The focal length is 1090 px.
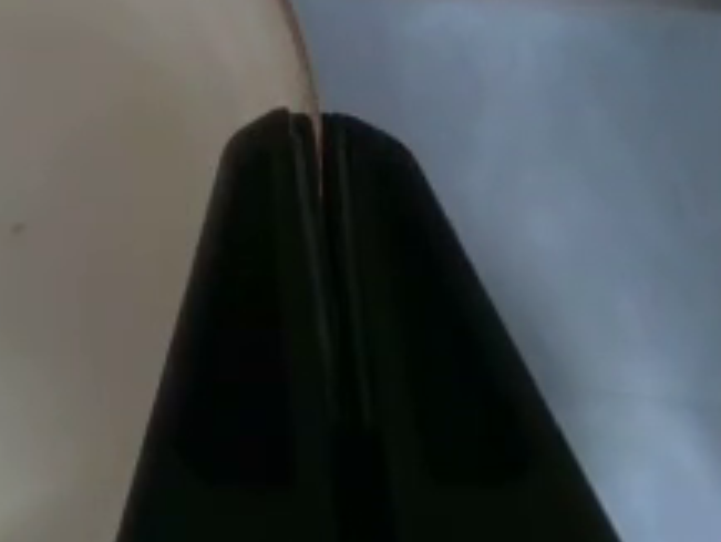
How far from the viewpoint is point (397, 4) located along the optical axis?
811mm

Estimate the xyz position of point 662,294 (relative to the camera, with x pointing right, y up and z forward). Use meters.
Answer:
(0.206, -0.014, 0.790)

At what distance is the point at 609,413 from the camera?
79.5 centimetres

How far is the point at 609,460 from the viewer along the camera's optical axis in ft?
2.60

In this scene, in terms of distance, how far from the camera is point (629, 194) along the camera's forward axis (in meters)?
0.79

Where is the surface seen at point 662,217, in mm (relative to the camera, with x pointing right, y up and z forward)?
(207, 38, 790)

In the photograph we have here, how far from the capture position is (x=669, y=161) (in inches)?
31.07

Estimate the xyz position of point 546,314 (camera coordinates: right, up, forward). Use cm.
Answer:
(12.9, -2.9, 80.0)

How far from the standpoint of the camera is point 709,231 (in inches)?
30.94

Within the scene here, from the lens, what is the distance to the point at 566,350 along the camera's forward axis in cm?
79.8

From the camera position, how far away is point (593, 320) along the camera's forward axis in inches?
31.34

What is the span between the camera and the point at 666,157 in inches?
31.09
